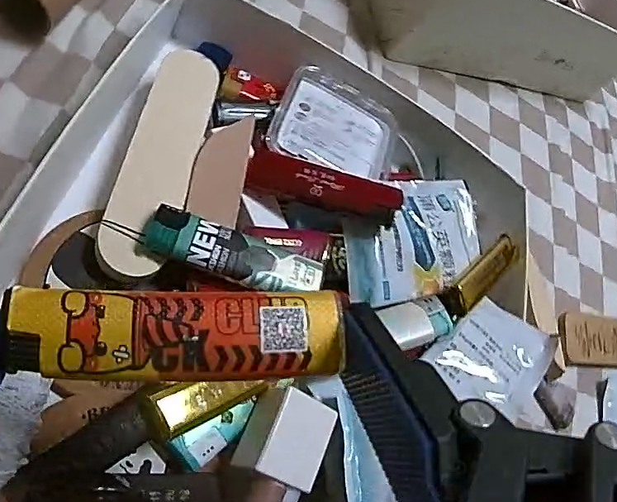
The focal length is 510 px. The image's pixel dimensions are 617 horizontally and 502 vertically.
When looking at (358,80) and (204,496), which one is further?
(358,80)

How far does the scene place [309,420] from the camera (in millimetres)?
207

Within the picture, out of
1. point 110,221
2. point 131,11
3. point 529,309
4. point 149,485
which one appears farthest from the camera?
point 529,309

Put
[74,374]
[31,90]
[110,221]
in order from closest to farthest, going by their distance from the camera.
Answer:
1. [74,374]
2. [110,221]
3. [31,90]

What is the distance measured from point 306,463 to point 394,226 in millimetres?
128

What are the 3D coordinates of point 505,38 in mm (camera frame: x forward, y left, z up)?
(387, -179, 169)

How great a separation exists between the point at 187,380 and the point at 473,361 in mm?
195

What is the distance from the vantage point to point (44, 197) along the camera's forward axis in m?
0.20

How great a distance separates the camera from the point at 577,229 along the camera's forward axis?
0.43 metres

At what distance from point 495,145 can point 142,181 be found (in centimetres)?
31.7

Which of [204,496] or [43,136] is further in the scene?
[43,136]

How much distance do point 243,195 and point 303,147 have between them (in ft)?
0.15

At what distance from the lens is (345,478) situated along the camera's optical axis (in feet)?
0.67

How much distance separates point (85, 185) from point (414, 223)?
0.18m

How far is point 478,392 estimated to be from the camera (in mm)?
251

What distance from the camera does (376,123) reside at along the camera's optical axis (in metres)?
0.31

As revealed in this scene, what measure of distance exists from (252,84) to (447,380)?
204mm

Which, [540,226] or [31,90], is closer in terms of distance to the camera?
[31,90]

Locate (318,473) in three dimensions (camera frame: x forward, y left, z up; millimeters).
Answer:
(213, -9, -99)

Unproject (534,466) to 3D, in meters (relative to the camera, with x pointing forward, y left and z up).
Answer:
(0.076, -0.041, -0.037)

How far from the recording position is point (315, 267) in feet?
0.76

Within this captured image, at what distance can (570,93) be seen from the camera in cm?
49.7

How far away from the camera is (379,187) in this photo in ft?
0.83
